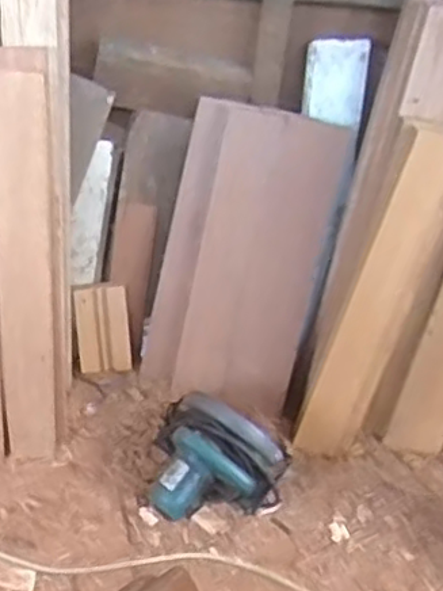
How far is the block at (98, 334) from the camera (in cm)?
165.8
